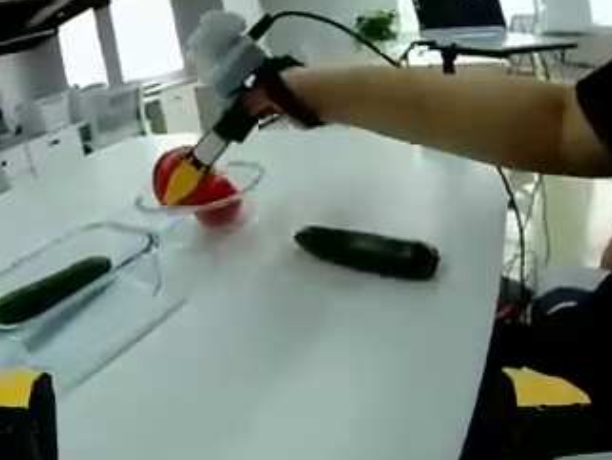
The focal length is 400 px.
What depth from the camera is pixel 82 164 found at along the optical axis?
41.06 inches

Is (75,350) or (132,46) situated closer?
(75,350)

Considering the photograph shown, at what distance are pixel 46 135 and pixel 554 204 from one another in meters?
3.044

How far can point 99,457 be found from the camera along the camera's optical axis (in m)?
0.215

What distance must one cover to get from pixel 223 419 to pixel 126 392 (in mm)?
86

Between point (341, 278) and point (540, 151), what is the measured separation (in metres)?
0.228

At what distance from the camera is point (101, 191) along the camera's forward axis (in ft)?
2.517

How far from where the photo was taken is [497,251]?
1.206ft

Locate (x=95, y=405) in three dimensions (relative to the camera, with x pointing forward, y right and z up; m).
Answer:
(0.258, -0.156, -0.140)

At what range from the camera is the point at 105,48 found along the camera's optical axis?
17.225 ft

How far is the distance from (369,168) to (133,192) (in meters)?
0.439

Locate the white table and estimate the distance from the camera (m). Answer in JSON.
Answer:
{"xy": [278, 422], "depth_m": 0.240}

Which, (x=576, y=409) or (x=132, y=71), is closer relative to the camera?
(x=576, y=409)

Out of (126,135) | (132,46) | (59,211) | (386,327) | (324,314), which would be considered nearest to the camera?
(386,327)

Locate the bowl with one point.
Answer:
(240,175)

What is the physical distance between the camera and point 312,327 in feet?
1.059

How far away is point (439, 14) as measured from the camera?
2.696 ft

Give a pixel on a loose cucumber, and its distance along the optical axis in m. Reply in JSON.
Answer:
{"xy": [365, 253], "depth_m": 0.370}

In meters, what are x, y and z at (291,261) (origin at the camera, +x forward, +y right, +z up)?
(0.419, -0.015, -0.033)

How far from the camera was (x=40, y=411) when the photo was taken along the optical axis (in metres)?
0.082
